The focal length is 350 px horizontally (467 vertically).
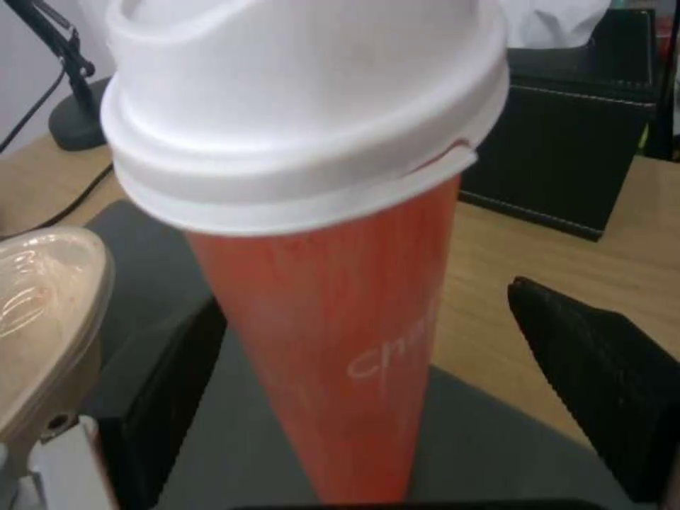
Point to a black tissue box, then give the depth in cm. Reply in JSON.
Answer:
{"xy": [574, 120], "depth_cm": 24.2}

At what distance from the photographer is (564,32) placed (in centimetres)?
26.0

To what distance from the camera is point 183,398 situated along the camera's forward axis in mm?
91

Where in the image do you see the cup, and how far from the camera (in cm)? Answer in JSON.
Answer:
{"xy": [341, 341], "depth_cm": 8.1}

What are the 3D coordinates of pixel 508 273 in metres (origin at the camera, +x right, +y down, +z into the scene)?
(0.132, 0.009, 0.268)

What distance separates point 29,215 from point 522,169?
530 millimetres

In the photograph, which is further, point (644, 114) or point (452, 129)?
point (644, 114)

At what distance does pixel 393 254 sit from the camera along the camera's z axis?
0.225 feet

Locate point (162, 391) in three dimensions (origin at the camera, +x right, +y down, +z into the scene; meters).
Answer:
(-0.042, 0.024, 0.081)

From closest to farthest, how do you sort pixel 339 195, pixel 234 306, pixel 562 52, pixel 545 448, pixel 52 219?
pixel 339 195 < pixel 234 306 < pixel 545 448 < pixel 562 52 < pixel 52 219

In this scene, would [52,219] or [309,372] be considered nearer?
[309,372]

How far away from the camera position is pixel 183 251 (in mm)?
330

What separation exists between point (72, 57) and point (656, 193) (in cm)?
70.3

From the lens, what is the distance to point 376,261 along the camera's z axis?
6.8 centimetres

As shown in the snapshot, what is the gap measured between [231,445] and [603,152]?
29.7cm

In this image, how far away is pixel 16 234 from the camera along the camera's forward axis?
37.7 cm

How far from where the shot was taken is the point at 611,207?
0.258 meters

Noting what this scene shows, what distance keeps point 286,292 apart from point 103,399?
4.3 centimetres

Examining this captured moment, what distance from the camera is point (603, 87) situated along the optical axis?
22.8 centimetres
